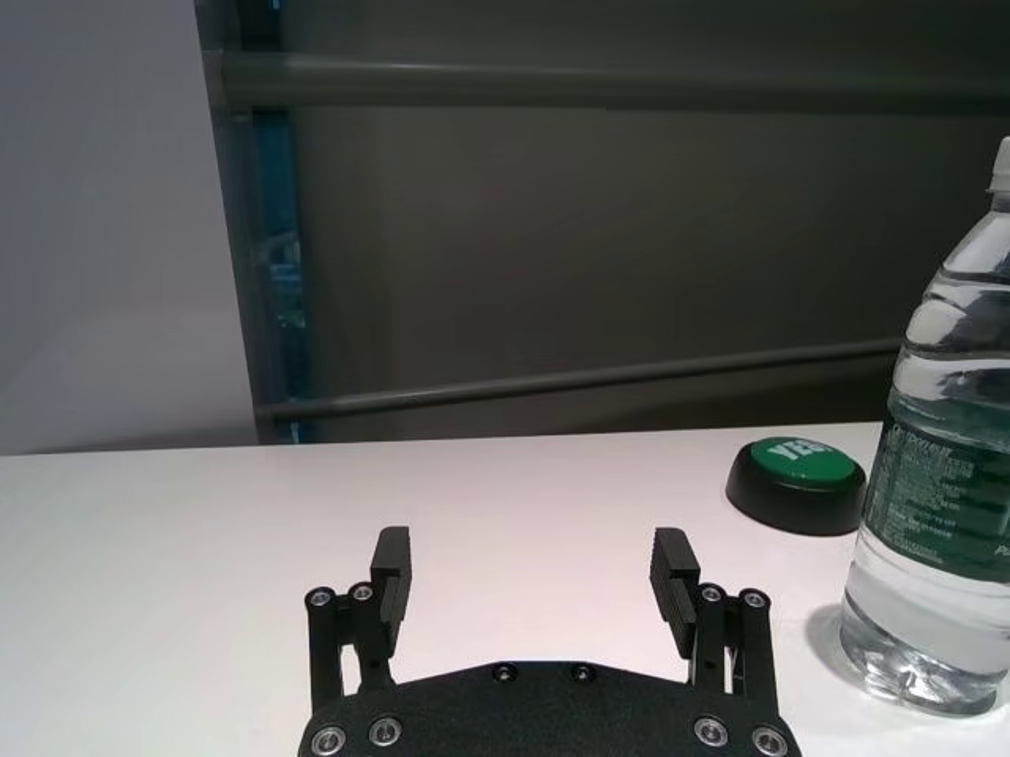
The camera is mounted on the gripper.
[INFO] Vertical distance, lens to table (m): 0.22
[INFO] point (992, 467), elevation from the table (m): 0.11
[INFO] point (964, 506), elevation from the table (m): 0.10
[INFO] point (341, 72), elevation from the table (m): 0.32
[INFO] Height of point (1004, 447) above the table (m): 0.12
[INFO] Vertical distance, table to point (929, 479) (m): 0.10
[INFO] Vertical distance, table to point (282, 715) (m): 0.00
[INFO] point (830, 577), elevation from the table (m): 0.00
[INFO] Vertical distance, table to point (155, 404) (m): 0.03
